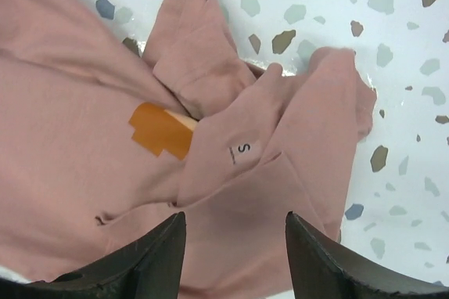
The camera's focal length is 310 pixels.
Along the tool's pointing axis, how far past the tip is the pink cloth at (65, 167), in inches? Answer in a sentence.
Along the gripper's pointing direction, the pink cloth at (65, 167) lies ahead of the fingertips by 2.7 inches.

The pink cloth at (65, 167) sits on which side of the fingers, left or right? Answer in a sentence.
In the photo, the pink cloth at (65, 167) is found to the left of the gripper.

